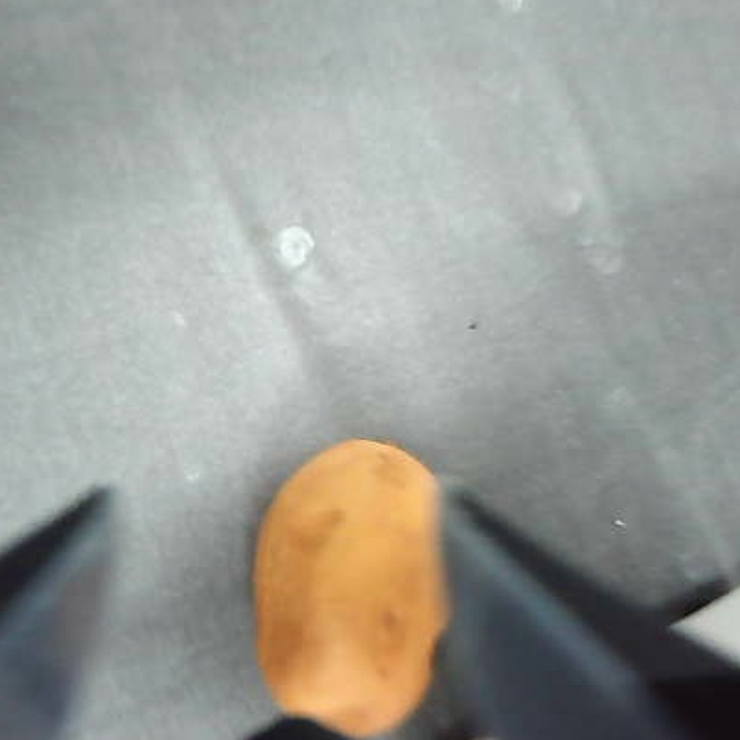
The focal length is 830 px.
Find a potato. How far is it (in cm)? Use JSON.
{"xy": [352, 599], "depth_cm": 25.3}
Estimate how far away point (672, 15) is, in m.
0.442
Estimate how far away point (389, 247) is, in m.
0.342
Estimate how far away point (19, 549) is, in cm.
10.4
